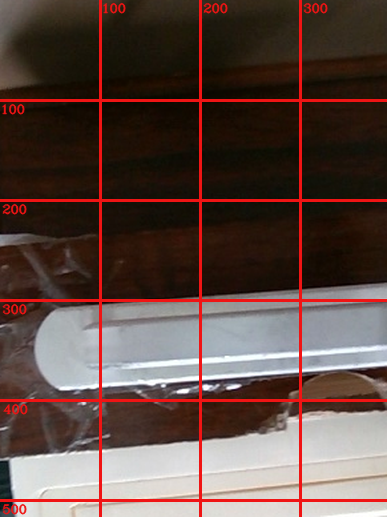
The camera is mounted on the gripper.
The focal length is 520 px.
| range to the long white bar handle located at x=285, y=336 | 15 cm |
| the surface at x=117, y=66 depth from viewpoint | 30 cm |
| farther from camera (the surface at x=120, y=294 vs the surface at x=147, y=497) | the surface at x=147, y=497 |
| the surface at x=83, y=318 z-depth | 17 cm |
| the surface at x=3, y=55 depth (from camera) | 27 cm |
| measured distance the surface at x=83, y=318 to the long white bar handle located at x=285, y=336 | 6 cm |
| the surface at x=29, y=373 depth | 18 cm |
